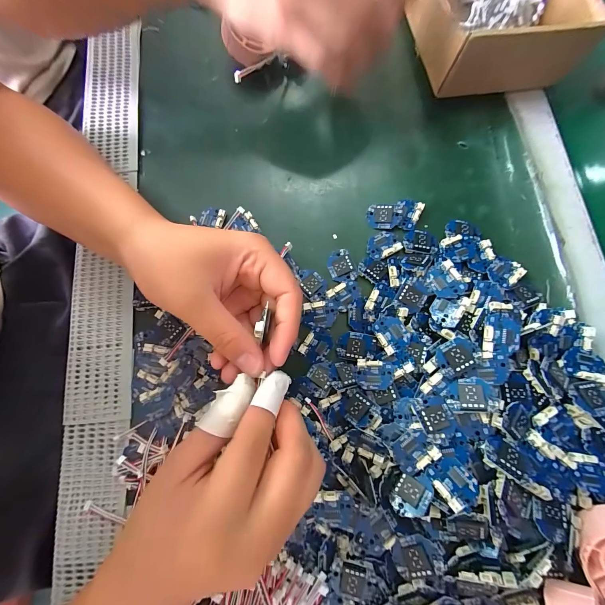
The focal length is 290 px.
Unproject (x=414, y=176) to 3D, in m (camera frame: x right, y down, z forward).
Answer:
(0.106, -0.118, 0.271)

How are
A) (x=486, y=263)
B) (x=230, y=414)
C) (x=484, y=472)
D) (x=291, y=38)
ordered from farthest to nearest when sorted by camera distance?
1. (x=486, y=263)
2. (x=291, y=38)
3. (x=484, y=472)
4. (x=230, y=414)

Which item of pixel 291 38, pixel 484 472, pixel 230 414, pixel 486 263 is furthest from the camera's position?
pixel 486 263

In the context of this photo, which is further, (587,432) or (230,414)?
(587,432)

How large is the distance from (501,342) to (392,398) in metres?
0.084

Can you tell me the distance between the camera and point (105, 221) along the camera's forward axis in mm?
176

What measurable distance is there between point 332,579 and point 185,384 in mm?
165

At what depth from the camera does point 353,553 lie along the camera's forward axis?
0.195 m

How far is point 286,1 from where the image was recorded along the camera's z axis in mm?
188

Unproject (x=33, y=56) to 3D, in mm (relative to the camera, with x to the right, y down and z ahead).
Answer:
(-415, -380, 444)

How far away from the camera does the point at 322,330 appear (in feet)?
0.764

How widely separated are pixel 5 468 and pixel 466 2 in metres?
0.628

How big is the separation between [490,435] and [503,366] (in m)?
0.046

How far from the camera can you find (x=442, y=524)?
0.601 ft

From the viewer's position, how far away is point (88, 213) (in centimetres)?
18.5

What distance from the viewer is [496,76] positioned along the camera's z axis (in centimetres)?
25.9

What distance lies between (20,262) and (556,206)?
0.509 m

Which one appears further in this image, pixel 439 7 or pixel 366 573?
pixel 439 7

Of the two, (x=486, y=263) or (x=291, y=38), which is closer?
(x=291, y=38)

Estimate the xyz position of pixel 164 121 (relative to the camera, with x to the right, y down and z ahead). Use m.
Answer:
(-0.140, -0.183, 0.292)

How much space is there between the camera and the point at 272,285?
0.537 ft

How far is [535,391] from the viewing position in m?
0.198

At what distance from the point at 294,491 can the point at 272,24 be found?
0.957 ft
